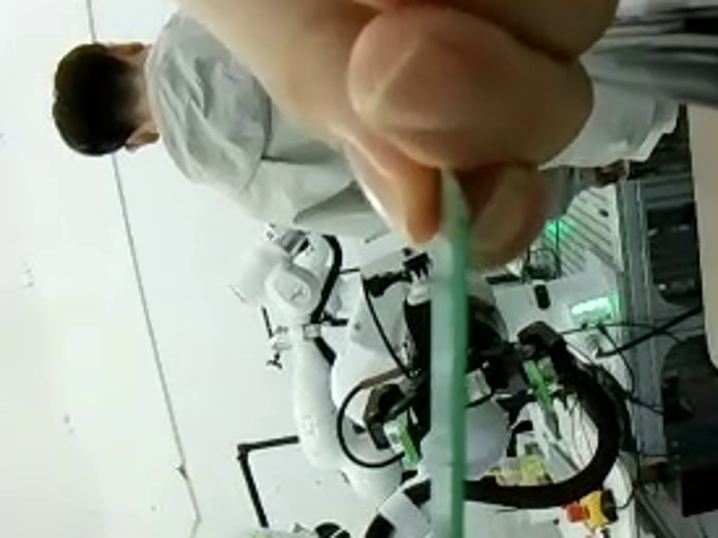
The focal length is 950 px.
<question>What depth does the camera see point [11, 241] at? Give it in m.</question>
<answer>5.29 m</answer>
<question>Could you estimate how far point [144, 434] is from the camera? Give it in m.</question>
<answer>5.64 m</answer>
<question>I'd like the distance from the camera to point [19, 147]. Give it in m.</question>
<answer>5.20 m</answer>
